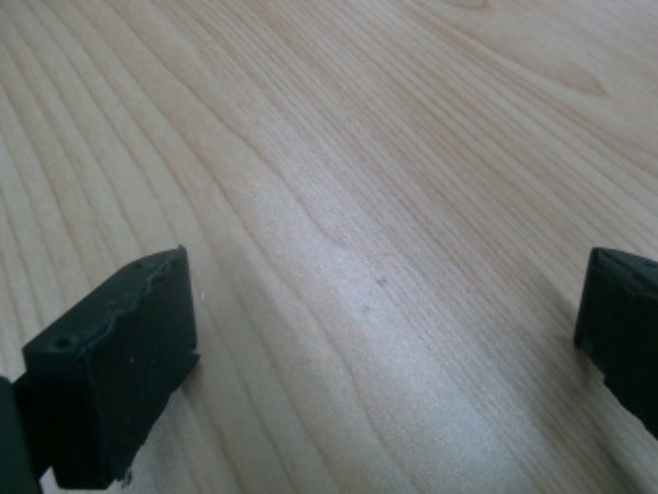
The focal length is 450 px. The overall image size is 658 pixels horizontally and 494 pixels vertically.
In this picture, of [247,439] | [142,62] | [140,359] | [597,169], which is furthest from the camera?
[142,62]

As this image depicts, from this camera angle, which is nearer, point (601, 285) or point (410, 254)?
point (601, 285)

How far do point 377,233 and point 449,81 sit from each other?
58mm

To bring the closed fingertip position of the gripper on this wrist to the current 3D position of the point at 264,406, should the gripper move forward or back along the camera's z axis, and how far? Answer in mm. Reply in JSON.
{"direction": "back", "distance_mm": 19}

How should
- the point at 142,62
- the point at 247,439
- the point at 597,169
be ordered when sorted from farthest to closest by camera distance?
the point at 142,62 > the point at 597,169 > the point at 247,439

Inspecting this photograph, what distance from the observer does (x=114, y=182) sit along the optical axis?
12.2 centimetres

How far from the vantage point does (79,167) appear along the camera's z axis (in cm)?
12.4

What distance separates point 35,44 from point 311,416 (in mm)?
148

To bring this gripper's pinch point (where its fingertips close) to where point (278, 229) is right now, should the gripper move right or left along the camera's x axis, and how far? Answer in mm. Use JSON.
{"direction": "left", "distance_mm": 26}

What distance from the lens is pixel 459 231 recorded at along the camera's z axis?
11.0cm

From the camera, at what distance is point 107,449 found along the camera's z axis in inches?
2.43

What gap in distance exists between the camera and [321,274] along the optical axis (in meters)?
0.11

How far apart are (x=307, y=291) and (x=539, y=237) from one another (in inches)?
2.32

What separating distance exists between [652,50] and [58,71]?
0.620 ft

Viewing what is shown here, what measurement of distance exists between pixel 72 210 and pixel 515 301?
11.2cm

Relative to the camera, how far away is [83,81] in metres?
0.14

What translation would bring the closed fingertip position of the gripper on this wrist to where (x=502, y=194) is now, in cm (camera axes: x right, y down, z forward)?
(3.2, -2.0, 0.3)

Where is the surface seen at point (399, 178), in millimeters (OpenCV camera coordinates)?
(19, -18, 119)

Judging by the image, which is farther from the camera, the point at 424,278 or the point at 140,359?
the point at 424,278

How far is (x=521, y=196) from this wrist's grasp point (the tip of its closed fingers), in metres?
0.04

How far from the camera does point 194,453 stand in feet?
0.29

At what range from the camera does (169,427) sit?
0.09 m

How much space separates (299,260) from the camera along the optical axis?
10.9 centimetres

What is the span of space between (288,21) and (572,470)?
149mm

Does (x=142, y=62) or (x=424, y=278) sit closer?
(x=424, y=278)

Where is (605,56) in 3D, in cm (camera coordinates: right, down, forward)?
(8.8, -6.1, 13.7)

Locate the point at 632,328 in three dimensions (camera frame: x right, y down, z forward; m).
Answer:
(0.050, 0.013, 0.071)
